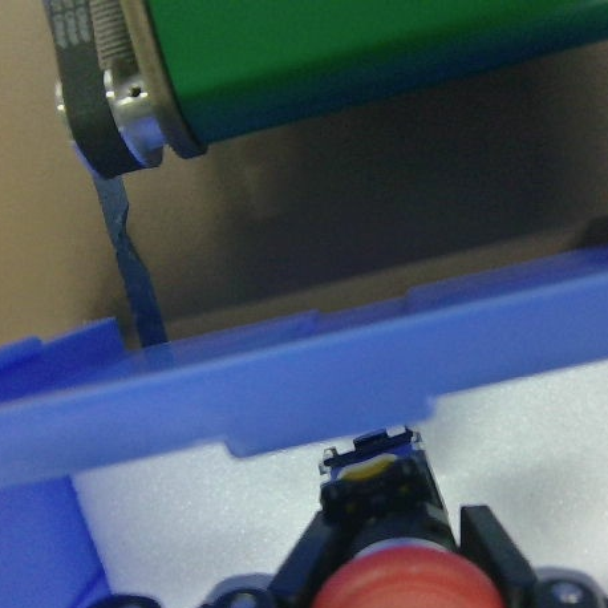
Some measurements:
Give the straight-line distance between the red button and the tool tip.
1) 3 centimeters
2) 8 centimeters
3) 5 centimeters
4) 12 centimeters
3
